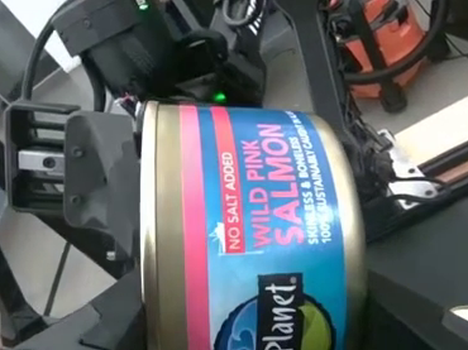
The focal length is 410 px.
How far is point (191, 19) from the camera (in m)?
2.43
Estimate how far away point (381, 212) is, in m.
0.58
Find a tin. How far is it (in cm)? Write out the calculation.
Location: (253, 229)
Endpoints: (141, 263), (362, 255)
Apparent size = sqrt((362 - 141)**2 + (263 - 255)**2) = 221 px
Actual size ~ 4.4 cm
Depth = focal length * actual size / apparent size = 410 * 4.4 / 221 = 8.2 cm
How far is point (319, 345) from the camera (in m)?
0.08
